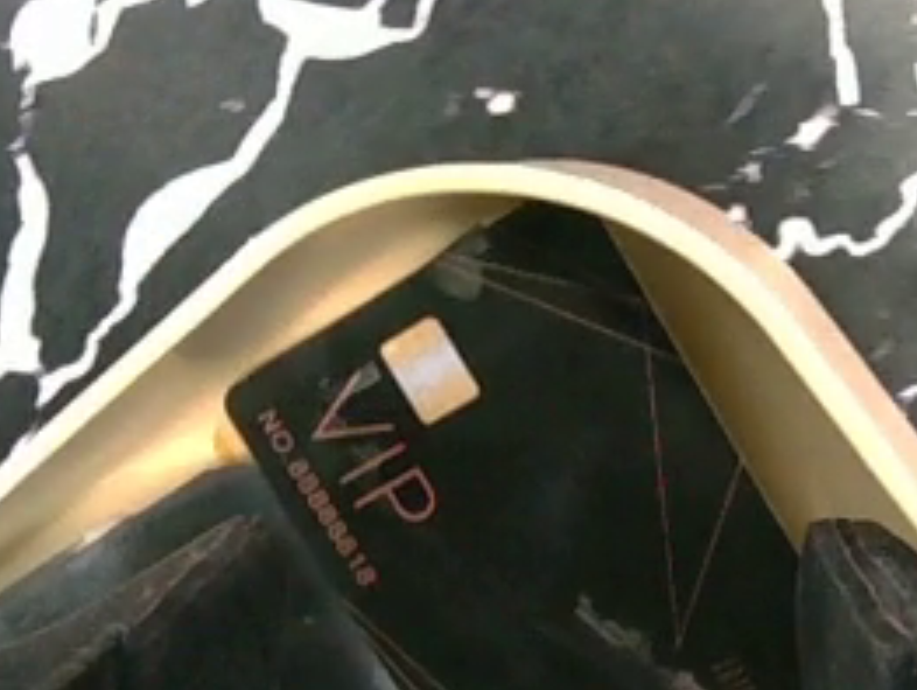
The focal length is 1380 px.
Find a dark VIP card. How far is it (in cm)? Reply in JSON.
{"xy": [498, 460], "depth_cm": 16.6}
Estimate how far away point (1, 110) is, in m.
0.181
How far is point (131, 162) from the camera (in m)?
0.179
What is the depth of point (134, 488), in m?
0.176
